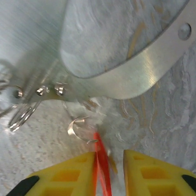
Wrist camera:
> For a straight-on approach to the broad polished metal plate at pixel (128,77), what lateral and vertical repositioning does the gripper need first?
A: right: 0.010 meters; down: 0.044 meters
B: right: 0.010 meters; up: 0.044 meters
B
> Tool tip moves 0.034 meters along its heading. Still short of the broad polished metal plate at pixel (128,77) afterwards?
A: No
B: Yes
A
